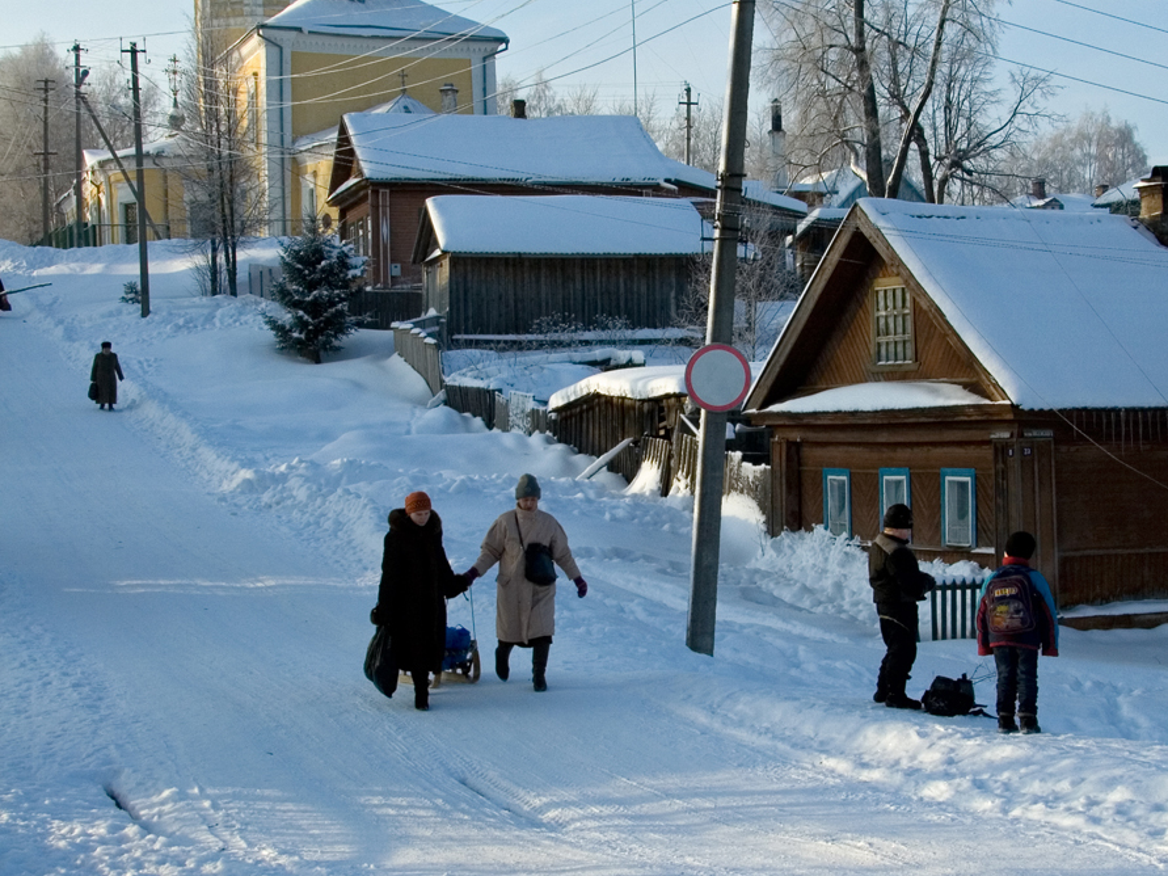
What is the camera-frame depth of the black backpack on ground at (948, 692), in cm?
1021.9
